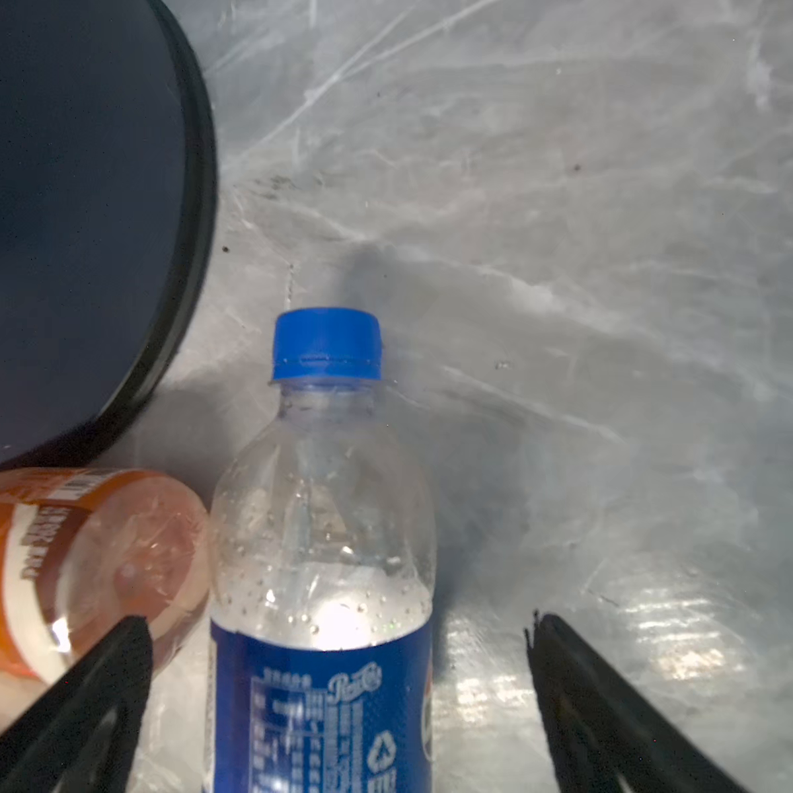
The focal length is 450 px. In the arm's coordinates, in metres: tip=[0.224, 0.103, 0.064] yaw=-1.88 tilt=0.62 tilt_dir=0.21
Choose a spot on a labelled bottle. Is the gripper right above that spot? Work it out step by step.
Labelled bottle: pixel (322, 516)
Going straight down, the gripper lands at: (335, 638)
Gap right in the image ≈ -0.006 m
Gap up in the image ≈ 0.021 m
Image right, in the arm's axes = (cos(yaw), sin(yaw)) = (cos(-1.88), sin(-1.88)) = (-0.304, -0.953)
Image up, in the arm's axes = (-sin(yaw), cos(yaw)) = (0.953, -0.304)
Move = gap right · image right + gap up · image up = -0.006 · (-0.304, -0.953) + 0.021 · (0.953, -0.304) = (0.022, -0.001) m
Goal = tip + move = (0.224, 0.103) + (0.022, -0.001) = (0.246, 0.102) m
Distance to move = √(0.022² + (-0.001)²) = 0.022 m
Lined up (within 0.02 m)? 0.022 ≥ 0.02, so no
